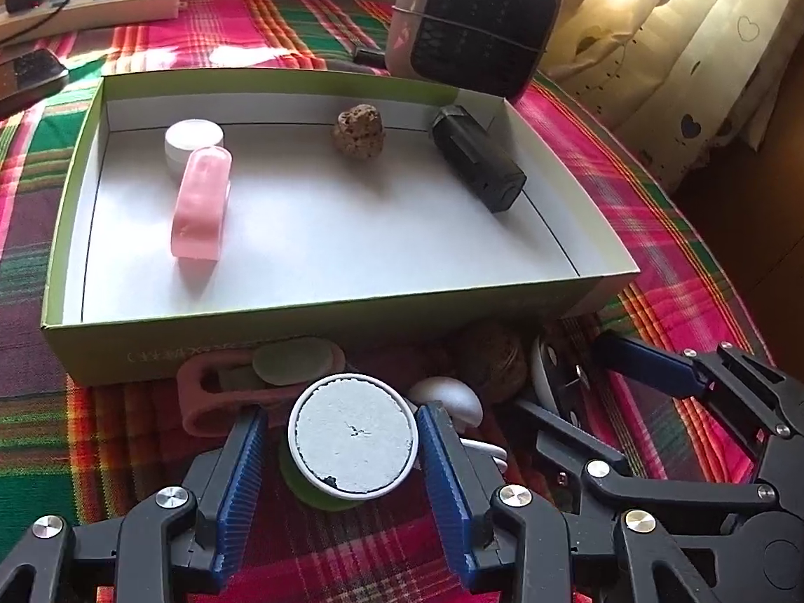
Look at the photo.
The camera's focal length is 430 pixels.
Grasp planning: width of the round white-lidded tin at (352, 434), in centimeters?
3.4 cm
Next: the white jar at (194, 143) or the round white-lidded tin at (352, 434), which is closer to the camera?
the round white-lidded tin
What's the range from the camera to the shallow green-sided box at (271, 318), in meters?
0.116 m
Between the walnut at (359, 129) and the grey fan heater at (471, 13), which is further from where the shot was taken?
the grey fan heater
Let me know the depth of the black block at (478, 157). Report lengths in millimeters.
213 mm
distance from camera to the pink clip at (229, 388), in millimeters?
114 mm
